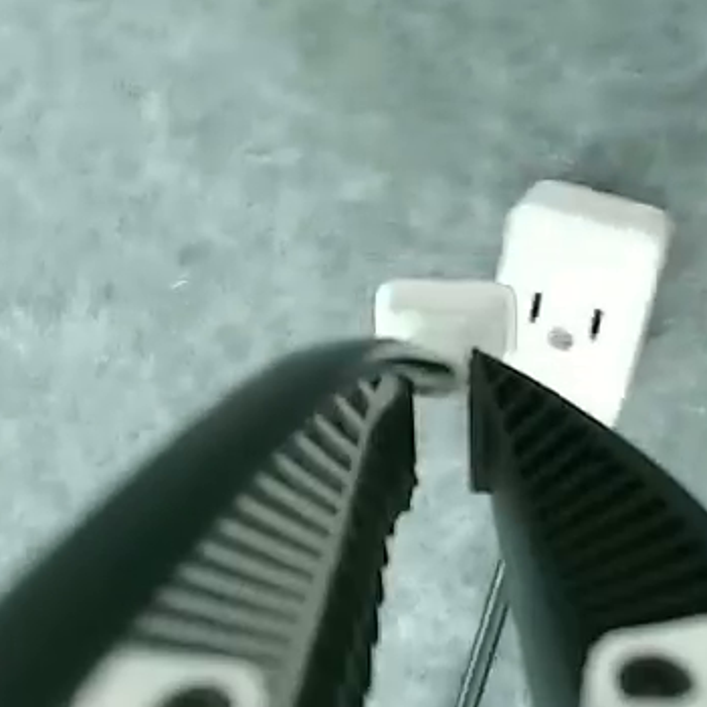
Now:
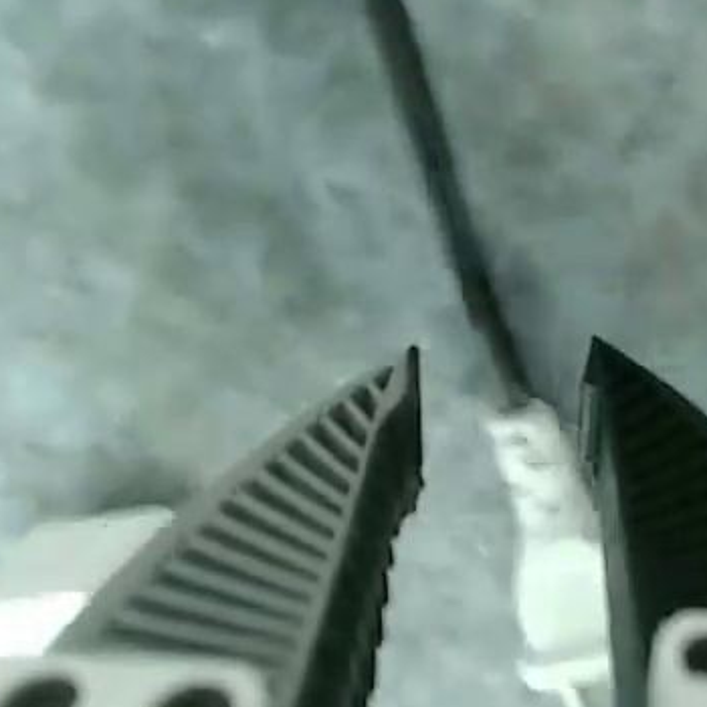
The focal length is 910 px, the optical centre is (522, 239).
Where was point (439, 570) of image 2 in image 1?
out of view
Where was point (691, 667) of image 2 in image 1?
on the gripper
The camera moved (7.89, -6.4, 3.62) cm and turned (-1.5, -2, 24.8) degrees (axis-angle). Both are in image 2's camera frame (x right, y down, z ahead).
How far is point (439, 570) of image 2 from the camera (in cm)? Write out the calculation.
Same point in image 1: out of view, so can't triangulate
Estimated depth ≈ 15.1 cm
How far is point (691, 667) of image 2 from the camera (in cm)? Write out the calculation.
Same point in image 1: it moves with the camera, so can't triangulate
Estimated depth ≈ 7.5 cm
